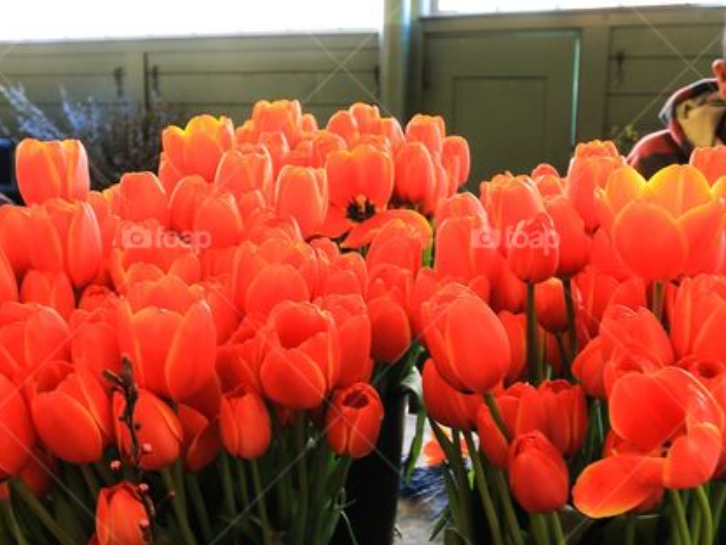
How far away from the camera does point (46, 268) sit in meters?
0.53

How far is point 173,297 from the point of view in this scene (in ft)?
1.38

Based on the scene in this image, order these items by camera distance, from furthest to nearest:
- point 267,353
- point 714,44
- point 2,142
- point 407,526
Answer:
point 2,142, point 714,44, point 407,526, point 267,353

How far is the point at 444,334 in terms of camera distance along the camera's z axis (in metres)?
0.40

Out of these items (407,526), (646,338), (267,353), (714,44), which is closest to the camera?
(646,338)

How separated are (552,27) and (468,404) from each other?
3.96m

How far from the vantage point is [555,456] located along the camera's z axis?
0.37 meters

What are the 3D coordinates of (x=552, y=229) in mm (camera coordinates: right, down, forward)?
(110, -24, 429)

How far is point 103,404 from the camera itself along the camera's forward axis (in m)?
0.43

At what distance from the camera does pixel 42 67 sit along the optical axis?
5789 mm

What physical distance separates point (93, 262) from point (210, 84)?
4825 mm

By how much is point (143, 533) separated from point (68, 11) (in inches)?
251

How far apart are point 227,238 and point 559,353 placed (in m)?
0.24

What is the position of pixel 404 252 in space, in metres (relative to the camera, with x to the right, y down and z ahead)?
(0.03, -0.01, 0.55)

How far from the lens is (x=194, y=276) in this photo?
0.50 m

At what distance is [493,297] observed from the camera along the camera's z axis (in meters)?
0.47

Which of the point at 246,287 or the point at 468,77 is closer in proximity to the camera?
the point at 246,287

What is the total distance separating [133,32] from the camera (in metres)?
5.72

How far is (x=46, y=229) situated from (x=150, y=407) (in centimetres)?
18

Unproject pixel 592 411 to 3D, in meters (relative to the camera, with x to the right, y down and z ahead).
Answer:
(0.14, 0.08, 0.44)

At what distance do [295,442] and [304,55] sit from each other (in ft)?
14.9

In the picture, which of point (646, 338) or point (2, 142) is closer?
point (646, 338)

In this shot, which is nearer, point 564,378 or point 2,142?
point 564,378
